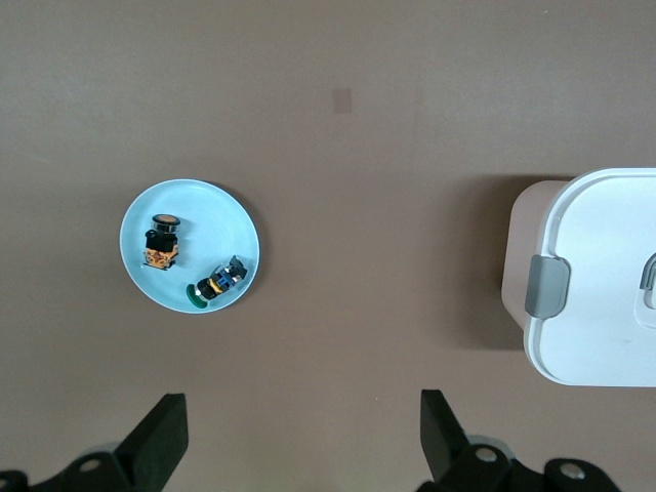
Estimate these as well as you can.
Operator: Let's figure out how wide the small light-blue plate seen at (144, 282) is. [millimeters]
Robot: I'd say 186 millimeters.
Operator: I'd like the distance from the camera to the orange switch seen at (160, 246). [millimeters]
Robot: Maybe 512 millimeters.
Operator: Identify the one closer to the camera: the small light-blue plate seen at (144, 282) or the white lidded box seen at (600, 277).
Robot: The white lidded box, by the look of it.
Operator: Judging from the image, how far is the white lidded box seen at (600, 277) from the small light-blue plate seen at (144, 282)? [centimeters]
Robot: About 55.2 centimeters apart.
